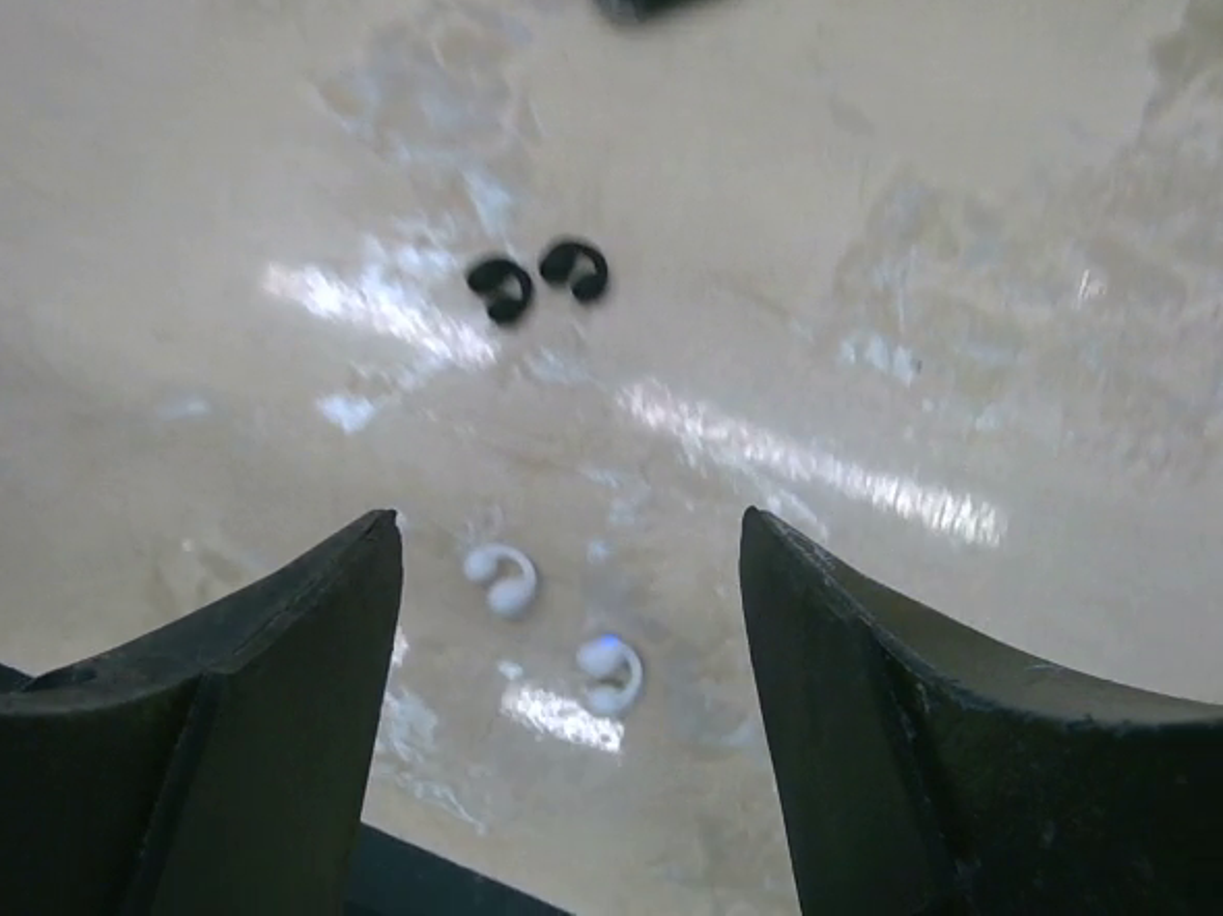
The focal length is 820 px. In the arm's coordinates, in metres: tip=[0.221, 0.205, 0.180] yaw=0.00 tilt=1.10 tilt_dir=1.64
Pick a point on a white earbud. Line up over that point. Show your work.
White earbud: at (510, 593)
Spot straight below the gripper: (629, 572)
Offset right in the picture: about -0.041 m
Offset up in the picture: about -0.008 m
Picture right, in the arm's axes = (cos(yaw), sin(yaw)) = (cos(0.00), sin(0.00)) = (1.000, 0.000)
Picture up, in the arm's axes = (-sin(yaw), cos(yaw)) = (0.000, 1.000)
Move = offset right * picture right + offset up * picture up = -0.041 * (1.000, 0.000) + (-0.008) * (0.000, 1.000) = (-0.041, -0.008) m
Target = tip + move = (0.221, 0.205) + (-0.041, -0.008) = (0.180, 0.197) m
Distance to move = sqrt((-0.041)^2 + (-0.008)^2) = 0.042 m
Lined up before moving (within 0.02 m)? 0.042 >= 0.02, so no
